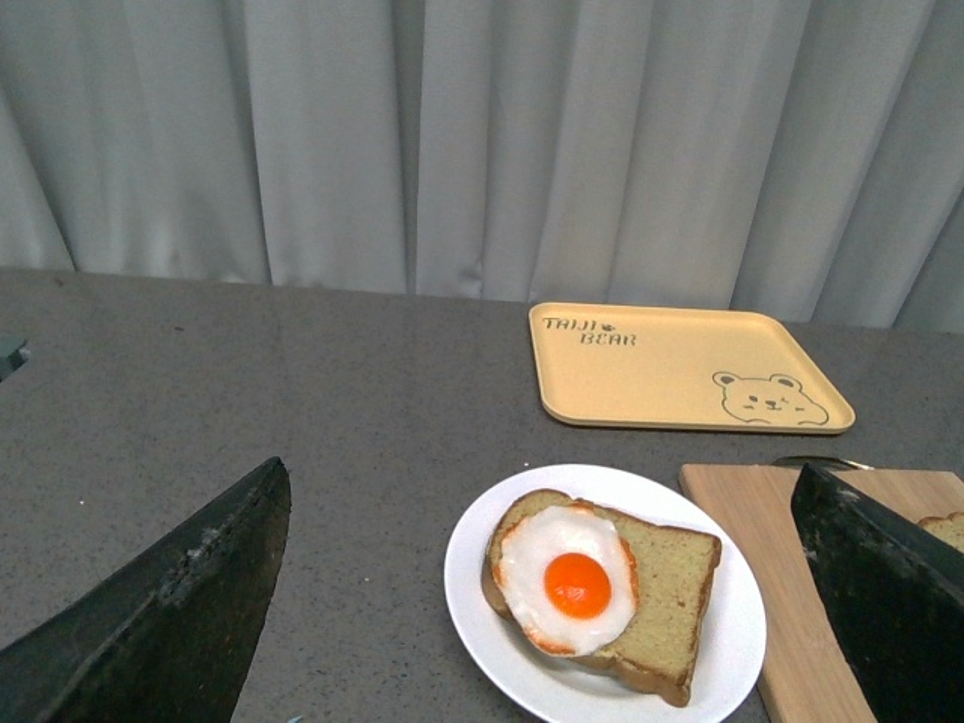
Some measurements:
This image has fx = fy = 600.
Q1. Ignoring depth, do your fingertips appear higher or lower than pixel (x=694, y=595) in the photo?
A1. higher

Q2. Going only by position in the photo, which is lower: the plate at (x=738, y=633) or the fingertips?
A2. the plate at (x=738, y=633)

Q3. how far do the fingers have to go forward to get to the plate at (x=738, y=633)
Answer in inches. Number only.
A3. 6.0

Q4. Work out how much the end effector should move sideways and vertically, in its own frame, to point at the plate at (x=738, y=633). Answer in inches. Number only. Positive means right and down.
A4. (+5.7, +9.8)

